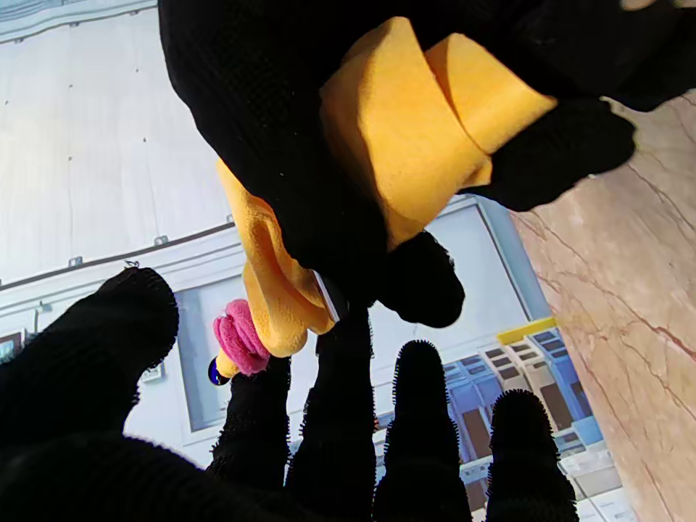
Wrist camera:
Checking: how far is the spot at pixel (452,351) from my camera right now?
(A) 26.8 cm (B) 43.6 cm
(B) 43.6 cm
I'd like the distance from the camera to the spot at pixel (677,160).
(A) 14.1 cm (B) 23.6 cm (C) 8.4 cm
(B) 23.6 cm
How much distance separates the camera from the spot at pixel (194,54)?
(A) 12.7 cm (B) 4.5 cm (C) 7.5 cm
(C) 7.5 cm
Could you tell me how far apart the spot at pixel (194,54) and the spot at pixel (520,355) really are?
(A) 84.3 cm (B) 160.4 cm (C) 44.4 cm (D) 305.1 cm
(C) 44.4 cm
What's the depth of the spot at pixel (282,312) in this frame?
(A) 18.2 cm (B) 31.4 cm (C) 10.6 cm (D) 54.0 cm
(C) 10.6 cm
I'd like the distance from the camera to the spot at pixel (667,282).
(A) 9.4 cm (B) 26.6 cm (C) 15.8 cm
(B) 26.6 cm
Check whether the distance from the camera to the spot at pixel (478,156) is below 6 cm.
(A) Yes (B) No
(B) No
